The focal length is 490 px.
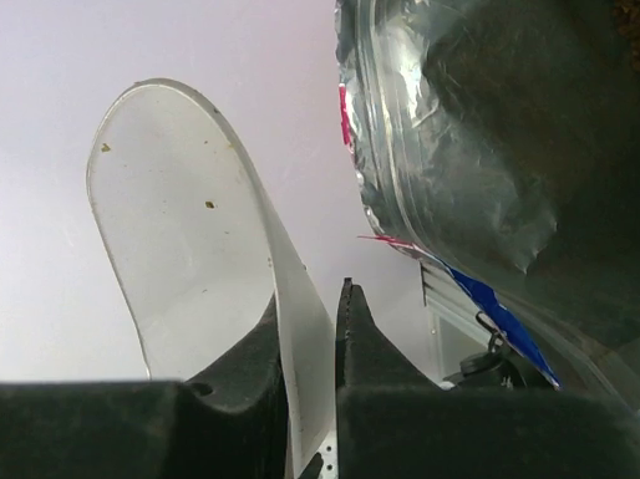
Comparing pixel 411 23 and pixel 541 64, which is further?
pixel 541 64

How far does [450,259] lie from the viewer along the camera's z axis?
0.19m

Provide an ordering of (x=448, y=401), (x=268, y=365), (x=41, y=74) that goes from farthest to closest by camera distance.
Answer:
(x=41, y=74) > (x=268, y=365) > (x=448, y=401)

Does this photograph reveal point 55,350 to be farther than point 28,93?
Yes

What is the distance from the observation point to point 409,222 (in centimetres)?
20.3

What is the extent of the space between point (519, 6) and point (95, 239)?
586 millimetres

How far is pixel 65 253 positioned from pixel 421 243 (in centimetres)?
57.2

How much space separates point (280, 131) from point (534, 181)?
1.706 feet

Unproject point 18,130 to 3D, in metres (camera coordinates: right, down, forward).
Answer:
(-0.353, -0.128, 0.582)

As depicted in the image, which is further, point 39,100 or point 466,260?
point 39,100

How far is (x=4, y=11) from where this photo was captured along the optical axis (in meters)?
0.55

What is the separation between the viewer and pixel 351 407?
0.03 m

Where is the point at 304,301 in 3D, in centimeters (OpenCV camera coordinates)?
(-0.4, 1.6, 12.4)

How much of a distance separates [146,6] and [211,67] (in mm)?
101

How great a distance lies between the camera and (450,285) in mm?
777

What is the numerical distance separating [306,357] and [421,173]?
132 millimetres

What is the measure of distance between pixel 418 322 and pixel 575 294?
2.276 ft

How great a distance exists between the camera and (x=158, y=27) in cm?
60.6

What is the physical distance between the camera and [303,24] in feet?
2.19

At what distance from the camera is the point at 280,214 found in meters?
0.73

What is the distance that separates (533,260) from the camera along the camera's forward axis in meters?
0.22

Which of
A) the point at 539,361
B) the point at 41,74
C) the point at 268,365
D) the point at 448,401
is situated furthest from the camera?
the point at 41,74

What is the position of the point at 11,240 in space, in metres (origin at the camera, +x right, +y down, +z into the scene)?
(-0.375, 0.001, 0.609)
